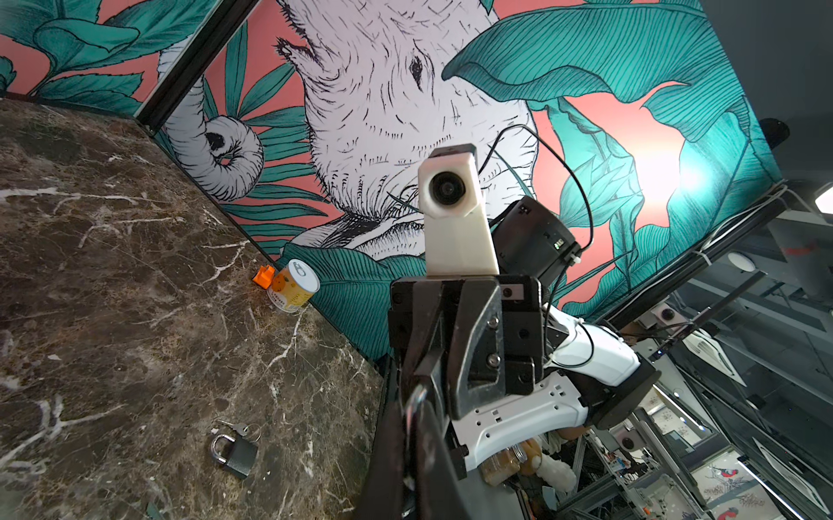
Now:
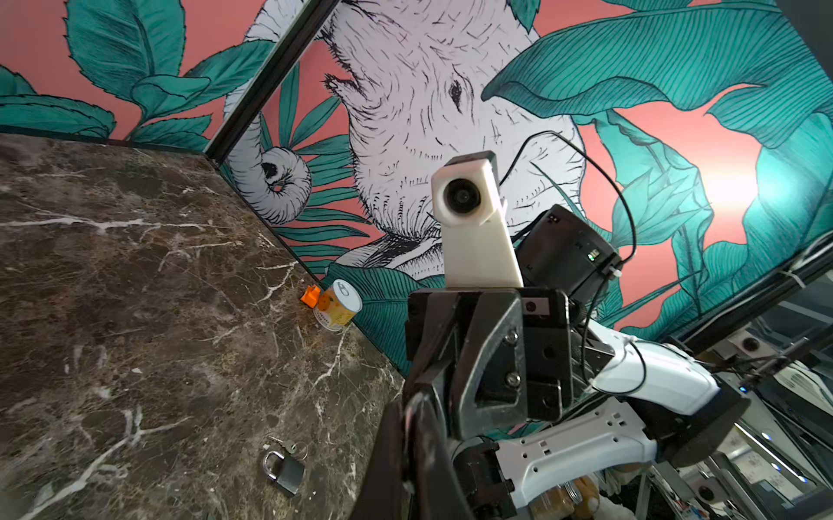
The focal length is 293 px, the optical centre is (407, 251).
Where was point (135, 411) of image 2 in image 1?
[54, 402]
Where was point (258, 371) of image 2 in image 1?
[205, 354]
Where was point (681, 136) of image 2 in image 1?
[621, 126]
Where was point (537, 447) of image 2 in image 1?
[489, 415]
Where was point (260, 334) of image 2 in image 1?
[206, 316]
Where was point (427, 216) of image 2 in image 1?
[387, 196]
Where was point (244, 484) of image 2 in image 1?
[190, 470]
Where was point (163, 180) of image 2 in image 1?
[82, 145]
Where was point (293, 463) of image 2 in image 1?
[245, 445]
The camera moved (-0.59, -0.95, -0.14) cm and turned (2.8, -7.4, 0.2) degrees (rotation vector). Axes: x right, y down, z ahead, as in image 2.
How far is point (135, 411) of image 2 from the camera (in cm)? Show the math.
Same point in image 1: (54, 402)
Lens distortion: small, but non-square pixels can throw off triangulation
Depth by eye ≈ 27.9 cm
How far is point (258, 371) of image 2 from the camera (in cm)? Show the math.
Same point in image 1: (205, 354)
Lens distortion: small
Corrected for the turn = (205, 354) rotated by (-2.8, 7.4, -0.2) degrees = (254, 363)
Parallax in y = 363 - 371 = -8 px, too small to triangulate
Depth by eye ≈ 40.4 cm
